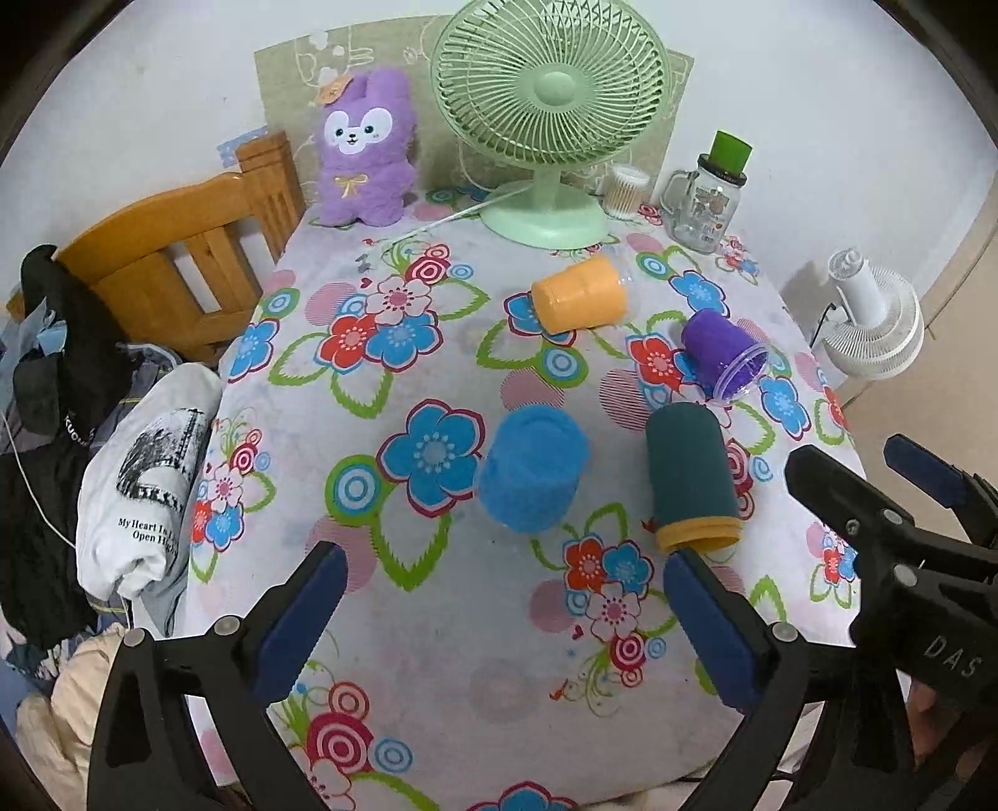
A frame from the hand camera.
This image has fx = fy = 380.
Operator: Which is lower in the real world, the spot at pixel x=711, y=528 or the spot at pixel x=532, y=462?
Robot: the spot at pixel x=711, y=528
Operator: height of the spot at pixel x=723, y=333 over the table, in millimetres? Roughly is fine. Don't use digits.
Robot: fifty-seven millimetres
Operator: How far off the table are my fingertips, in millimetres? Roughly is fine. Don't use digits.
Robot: one hundred thirty-nine millimetres
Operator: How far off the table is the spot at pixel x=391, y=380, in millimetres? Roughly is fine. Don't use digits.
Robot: zero millimetres
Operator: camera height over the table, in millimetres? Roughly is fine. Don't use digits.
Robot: two hundred seventy millimetres
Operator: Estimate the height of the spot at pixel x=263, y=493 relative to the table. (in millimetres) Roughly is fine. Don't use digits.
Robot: zero millimetres
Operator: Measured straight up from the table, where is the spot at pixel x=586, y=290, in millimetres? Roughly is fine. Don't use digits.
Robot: fifty-five millimetres
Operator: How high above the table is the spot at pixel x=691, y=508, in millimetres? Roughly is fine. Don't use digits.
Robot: fifty-two millimetres
